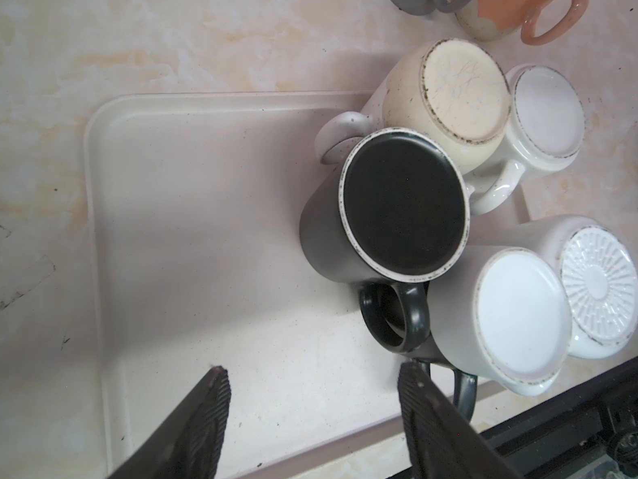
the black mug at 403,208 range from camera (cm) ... 15
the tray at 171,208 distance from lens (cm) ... 20
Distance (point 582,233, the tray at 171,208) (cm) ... 29
